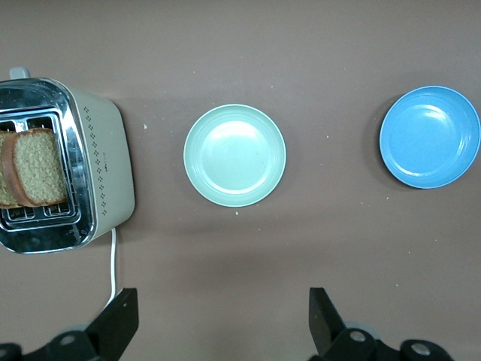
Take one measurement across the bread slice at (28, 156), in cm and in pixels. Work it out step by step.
Real size ≈ 10.1 cm
Edges: (23, 131), (40, 205)
Size in pixels = √((40 − 23)² + (205 − 131)²) = 76 px
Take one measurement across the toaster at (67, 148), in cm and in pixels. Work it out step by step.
Real size ≈ 23.3 cm
Edges: (67, 87), (67, 249)
Size in pixels = 249 − 87 = 162 px
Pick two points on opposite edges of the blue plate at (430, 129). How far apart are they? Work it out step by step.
Real size ≈ 19.8 cm
Edges: (429, 86), (429, 187)
Size in pixels = 187 − 86 = 101 px
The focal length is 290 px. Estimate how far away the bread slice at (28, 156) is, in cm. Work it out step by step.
Distance from the camera = focal length × real size / size in pixels = 290 × 10.1 / 76 = 38.5 cm
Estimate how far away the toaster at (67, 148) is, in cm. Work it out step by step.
Distance from the camera = focal length × real size / size in pixels = 290 × 23.3 / 162 = 41.7 cm
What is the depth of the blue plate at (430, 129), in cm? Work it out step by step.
Distance from the camera = focal length × real size / size in pixels = 290 × 19.8 / 101 = 56.9 cm
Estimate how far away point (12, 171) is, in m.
0.366
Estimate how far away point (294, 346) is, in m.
0.638
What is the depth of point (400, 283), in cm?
62.1
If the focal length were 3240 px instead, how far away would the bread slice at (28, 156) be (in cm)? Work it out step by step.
Distance from the camera = focal length × real size / size in pixels = 3240 × 10.1 / 76 = 430.6 cm
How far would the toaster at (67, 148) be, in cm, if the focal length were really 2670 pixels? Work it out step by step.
Distance from the camera = focal length × real size / size in pixels = 2670 × 23.3 / 162 = 384.0 cm
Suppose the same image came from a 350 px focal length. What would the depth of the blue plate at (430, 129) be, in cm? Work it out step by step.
Distance from the camera = focal length × real size / size in pixels = 350 × 19.8 / 101 = 68.6 cm
